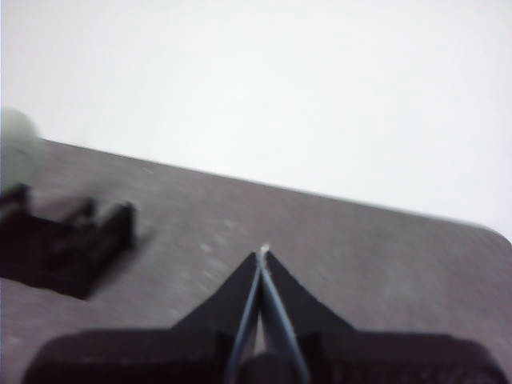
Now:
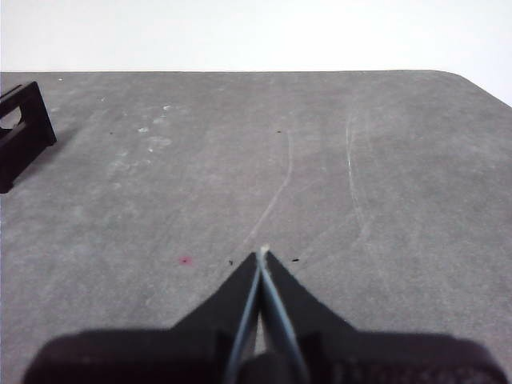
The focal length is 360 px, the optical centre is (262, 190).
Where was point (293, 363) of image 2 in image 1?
on the gripper
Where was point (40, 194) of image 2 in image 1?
[114, 308]
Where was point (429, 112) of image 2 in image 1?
[469, 286]
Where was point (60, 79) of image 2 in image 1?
[147, 171]
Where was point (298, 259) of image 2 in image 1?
out of view
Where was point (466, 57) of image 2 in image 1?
out of view
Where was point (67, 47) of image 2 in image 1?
[160, 144]
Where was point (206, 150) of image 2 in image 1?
hidden
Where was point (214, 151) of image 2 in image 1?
hidden
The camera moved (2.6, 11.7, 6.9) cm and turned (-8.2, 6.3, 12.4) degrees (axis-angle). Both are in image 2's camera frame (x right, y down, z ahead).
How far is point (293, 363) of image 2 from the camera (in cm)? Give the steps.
In image 1: it moves with the camera, so can't triangulate
Depth by eye: about 7.7 cm
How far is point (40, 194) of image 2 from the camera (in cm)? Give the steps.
In image 1: (114, 308)
Lens distortion: small
Corrected for the turn = (114, 308) rotated by (8.2, -6.3, -12.4) degrees = (97, 291)
Shift in y = 291 - 194 = 97 px
Pixels from centre = 291 - 190 = 101 px
Depth = (focal length * move down - pixels from centre * move ahead) / shift = (360 * 11.7 - 101 * 6.9) / 97 = (4212 - 696.9) / 97 = 3515.1 / 97 = 36.2 cm
